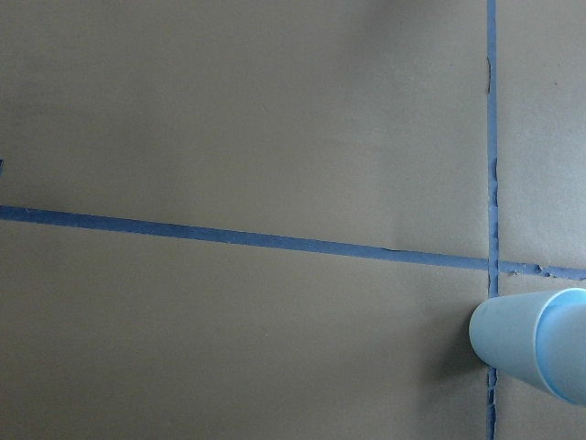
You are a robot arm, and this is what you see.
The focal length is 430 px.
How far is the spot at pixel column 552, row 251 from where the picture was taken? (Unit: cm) 39.0 centimeters.
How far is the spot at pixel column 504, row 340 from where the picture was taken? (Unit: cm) 30.6 centimeters.
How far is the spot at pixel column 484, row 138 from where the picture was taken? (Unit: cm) 39.0 centimeters.
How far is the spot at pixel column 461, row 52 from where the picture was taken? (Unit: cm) 39.7 centimeters.
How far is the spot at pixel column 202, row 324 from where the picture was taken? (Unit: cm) 31.3 centimeters.
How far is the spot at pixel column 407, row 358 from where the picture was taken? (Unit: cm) 34.4 centimeters.
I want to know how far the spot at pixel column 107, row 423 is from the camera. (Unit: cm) 28.9 centimeters.
